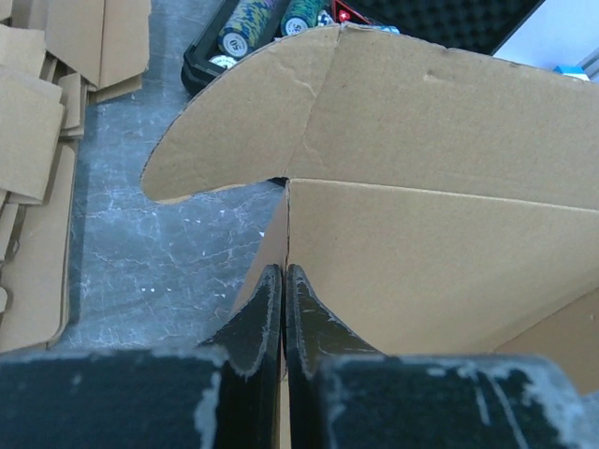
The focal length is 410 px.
Question: Compute the depth of the spot at pixel <517, 211> in camera coordinates.
(A) 0.565 meters
(B) 0.187 meters
(C) 0.325 meters
(D) 0.108 meters
Answer: (B)

Question: From the spot at pixel <517, 211>, how far is the spot at pixel <367, 55>?
(A) 0.082 meters
(B) 0.117 meters
Answer: (B)

Question: What's the camera depth reading for the spot at pixel <24, 229>?
(A) 0.301 meters
(B) 0.165 meters
Answer: (A)

Question: the spot at pixel <367, 55> further than 0.07 meters from cam
(A) Yes
(B) No
Answer: (A)

Question: I need to know which is nearer the camera, the spot at pixel <59, 110> or the spot at pixel <533, 43>.
(A) the spot at pixel <59, 110>
(B) the spot at pixel <533, 43>
Answer: (A)

